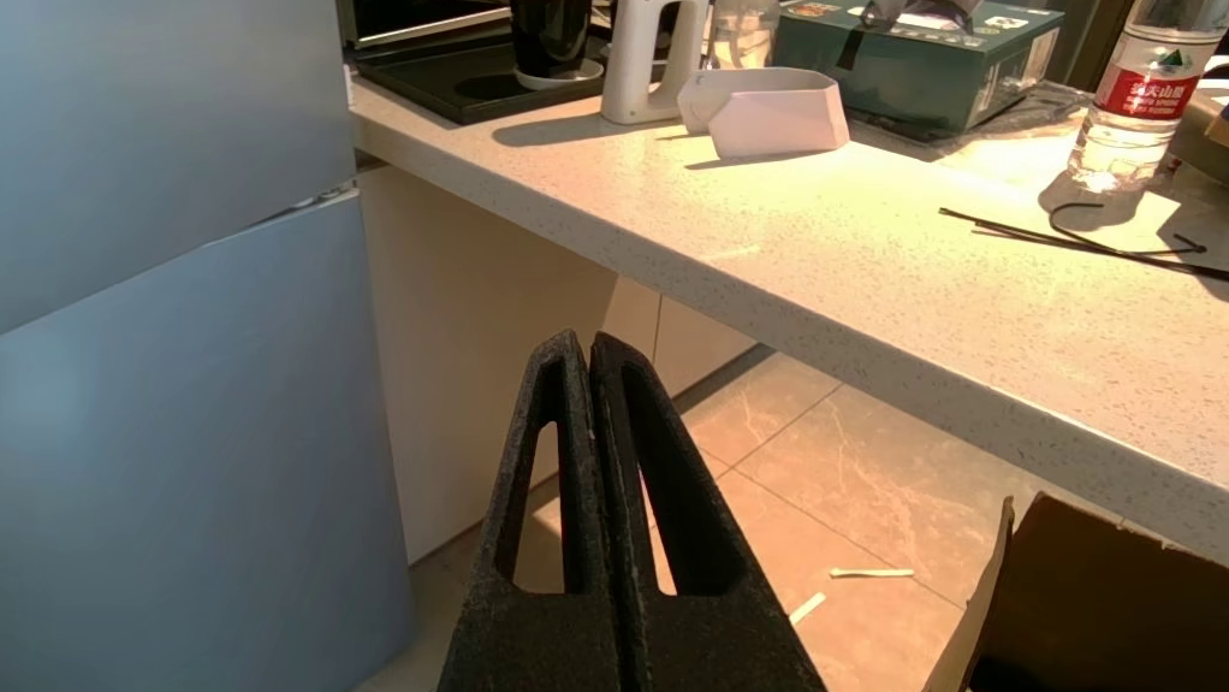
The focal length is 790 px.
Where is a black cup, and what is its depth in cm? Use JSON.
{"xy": [547, 3], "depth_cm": 82.6}
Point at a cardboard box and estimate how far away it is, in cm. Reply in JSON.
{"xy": [927, 75], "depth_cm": 74.0}
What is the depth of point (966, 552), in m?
1.440
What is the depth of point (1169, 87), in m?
0.617
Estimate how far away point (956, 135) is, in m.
0.742
